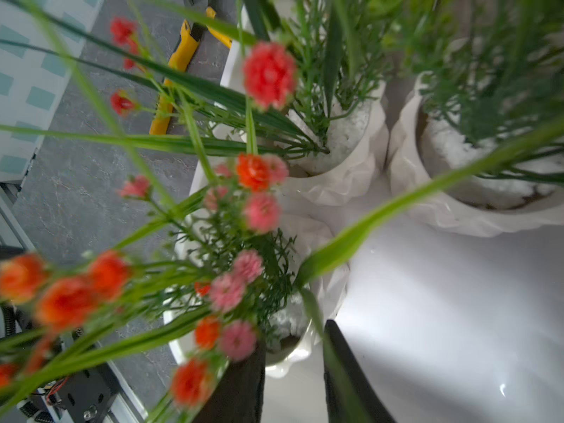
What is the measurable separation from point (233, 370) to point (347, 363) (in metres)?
0.034

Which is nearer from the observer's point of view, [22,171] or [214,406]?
[214,406]

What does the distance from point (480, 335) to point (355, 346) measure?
0.280 ft

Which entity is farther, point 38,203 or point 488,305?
point 38,203

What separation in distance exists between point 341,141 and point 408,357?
0.503 feet

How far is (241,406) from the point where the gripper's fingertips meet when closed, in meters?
0.037

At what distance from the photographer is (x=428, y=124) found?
12.6 cm

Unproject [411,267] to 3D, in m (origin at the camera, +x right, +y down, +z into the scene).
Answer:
(0.097, 0.039, 0.173)

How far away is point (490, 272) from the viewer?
153mm

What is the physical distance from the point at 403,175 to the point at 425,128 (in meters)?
0.027

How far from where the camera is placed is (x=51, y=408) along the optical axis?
0.327 metres

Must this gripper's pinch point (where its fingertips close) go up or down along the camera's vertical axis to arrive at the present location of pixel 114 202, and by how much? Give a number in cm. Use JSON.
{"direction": "up", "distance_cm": 5.9}

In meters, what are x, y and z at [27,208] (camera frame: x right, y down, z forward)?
(-0.379, -0.004, 0.378)

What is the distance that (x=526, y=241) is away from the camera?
0.147 m

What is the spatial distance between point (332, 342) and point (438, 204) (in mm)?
78

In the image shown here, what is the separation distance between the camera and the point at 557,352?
139mm

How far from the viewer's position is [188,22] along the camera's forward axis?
0.258 meters

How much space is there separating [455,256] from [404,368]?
0.280 ft

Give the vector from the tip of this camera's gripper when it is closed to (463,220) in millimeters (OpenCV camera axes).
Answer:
(76, -45, 7)

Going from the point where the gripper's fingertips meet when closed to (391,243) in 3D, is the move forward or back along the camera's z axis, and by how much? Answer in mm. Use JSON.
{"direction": "forward", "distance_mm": 83}

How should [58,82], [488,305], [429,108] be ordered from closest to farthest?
[429,108]
[488,305]
[58,82]

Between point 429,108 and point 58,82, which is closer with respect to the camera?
point 429,108

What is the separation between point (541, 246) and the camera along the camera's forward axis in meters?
0.144

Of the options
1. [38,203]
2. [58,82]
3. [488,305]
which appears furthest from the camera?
[58,82]

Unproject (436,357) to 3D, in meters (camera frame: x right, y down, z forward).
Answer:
(0.110, 0.097, 0.163)

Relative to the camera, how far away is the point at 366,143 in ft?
0.382

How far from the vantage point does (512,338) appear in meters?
0.147
